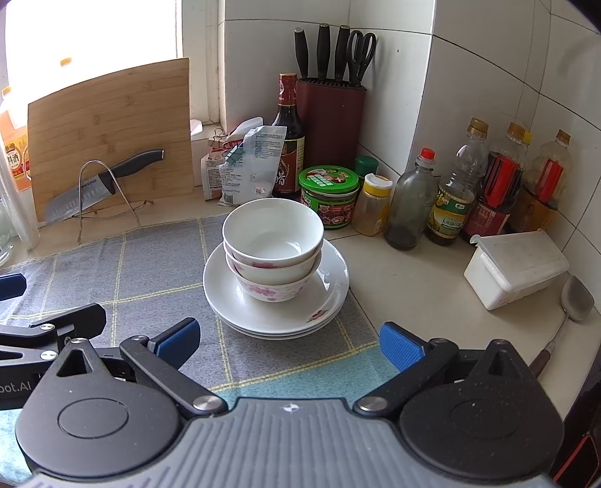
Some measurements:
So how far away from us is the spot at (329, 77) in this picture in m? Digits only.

0.478

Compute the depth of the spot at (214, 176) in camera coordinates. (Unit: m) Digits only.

0.508

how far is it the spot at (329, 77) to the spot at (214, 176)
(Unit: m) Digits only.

0.310

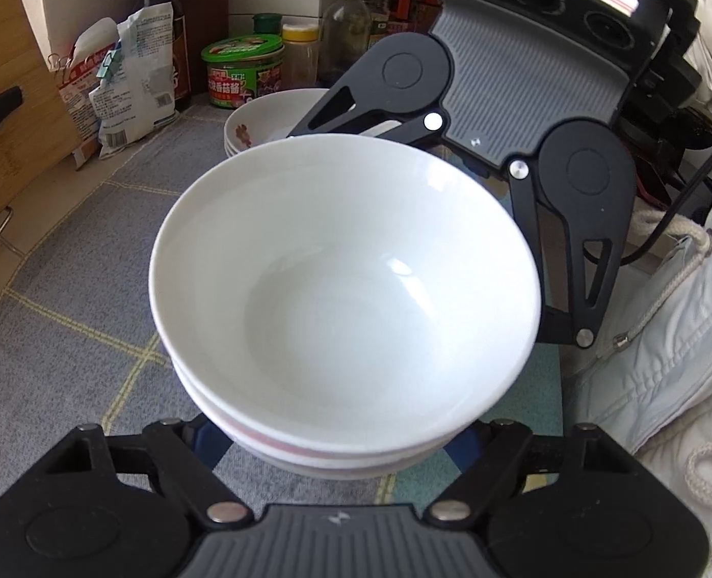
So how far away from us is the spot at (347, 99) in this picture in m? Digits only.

0.161

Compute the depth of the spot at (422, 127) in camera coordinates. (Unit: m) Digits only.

0.144

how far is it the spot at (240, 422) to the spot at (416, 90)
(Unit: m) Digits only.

0.141

